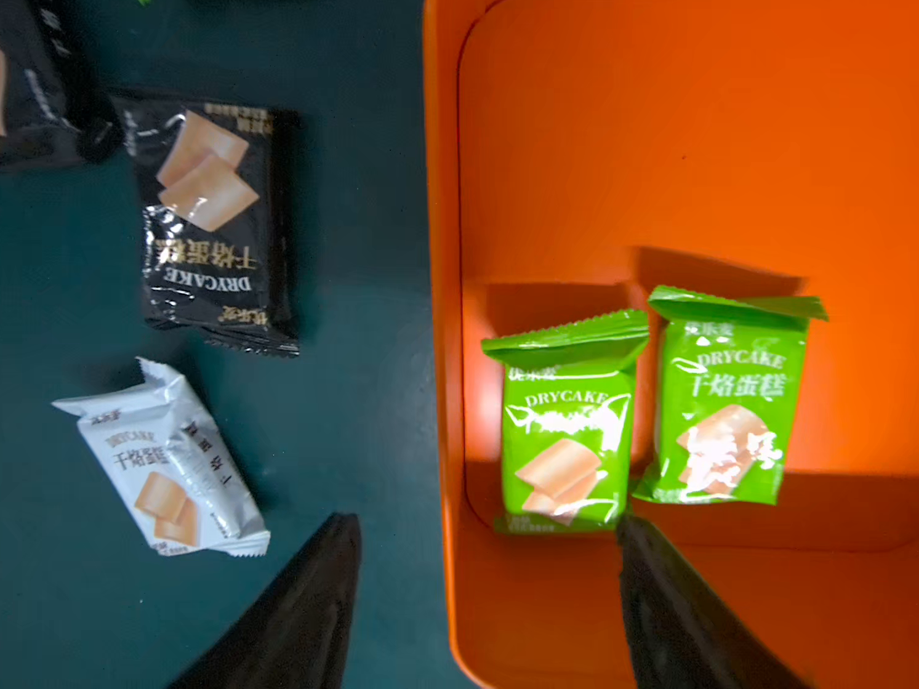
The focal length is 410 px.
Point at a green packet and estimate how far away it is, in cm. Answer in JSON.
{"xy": [570, 377], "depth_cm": 13.2}
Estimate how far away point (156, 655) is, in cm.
21.0
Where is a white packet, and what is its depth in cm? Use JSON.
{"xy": [148, 428], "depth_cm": 15.0}
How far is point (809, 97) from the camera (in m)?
0.120
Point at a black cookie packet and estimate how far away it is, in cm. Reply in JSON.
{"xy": [21, 108], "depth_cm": 12.3}
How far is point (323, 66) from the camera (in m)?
0.129
